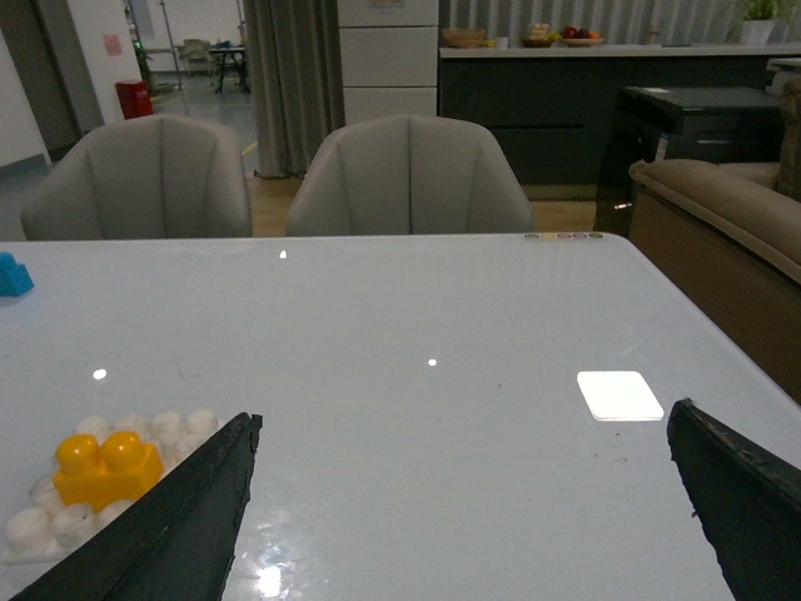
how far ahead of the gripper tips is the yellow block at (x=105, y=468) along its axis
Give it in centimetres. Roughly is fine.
~18 cm
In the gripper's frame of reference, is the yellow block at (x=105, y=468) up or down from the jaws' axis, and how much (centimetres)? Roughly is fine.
22 cm down
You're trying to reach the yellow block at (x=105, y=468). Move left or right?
left
